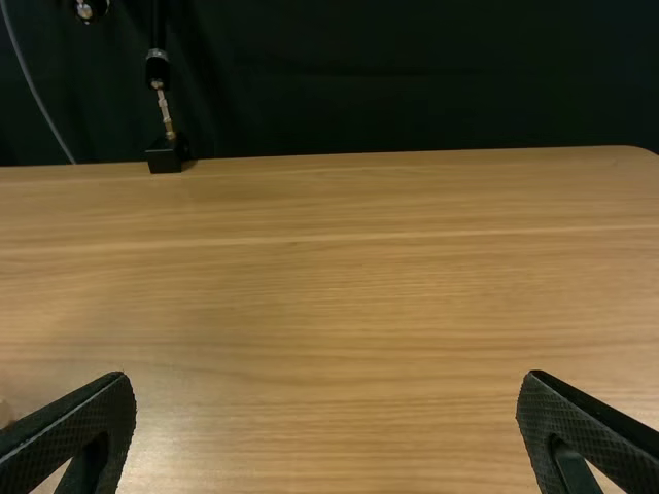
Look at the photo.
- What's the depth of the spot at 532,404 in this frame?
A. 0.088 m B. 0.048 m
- A
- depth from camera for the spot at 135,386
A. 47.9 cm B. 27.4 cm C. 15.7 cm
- B
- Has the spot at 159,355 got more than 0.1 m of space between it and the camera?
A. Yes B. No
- A
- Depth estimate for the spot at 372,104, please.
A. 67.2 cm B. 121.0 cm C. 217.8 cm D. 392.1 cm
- A
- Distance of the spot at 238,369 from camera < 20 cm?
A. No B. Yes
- A
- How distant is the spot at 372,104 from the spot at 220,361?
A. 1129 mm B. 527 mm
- B
